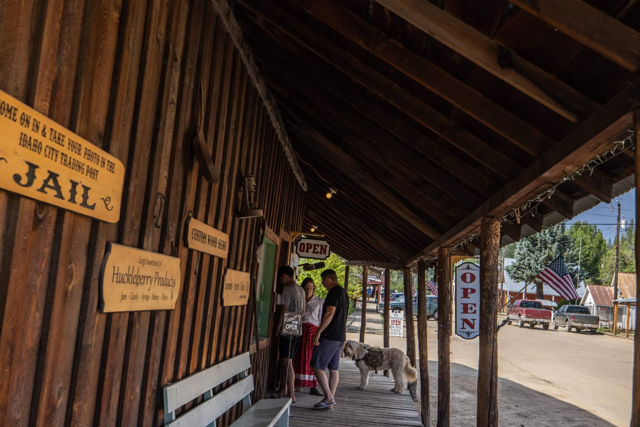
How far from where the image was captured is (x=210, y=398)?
3.91 meters

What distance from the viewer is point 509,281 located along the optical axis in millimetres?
56587

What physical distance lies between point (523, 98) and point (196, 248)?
7.77 ft

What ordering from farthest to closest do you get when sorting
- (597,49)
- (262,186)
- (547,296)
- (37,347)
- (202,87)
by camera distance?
1. (547,296)
2. (262,186)
3. (202,87)
4. (597,49)
5. (37,347)

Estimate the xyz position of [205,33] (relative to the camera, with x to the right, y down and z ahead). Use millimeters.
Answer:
(-770, -1214, 3578)

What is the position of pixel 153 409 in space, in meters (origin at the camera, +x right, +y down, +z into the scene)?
(-0.97, 1.14, 3.08)

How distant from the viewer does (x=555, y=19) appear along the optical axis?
2.36 meters

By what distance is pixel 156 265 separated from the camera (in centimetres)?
291

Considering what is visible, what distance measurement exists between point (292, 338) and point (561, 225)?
4577cm

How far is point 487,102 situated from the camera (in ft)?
11.5

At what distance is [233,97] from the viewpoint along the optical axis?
14.4ft

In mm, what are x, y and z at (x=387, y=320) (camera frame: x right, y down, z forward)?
(1998, 3153, 15489)

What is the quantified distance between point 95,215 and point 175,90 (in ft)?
3.66

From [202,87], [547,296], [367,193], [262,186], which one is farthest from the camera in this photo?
[547,296]

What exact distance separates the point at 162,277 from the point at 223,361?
64.7 inches

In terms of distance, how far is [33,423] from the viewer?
193 centimetres

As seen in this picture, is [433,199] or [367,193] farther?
[367,193]

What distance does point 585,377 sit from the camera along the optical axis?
14.6m

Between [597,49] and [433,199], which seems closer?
[597,49]

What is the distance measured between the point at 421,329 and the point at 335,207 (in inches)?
113

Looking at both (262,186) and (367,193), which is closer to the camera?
(262,186)

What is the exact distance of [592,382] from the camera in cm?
1396

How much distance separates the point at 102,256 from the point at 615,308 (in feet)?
119
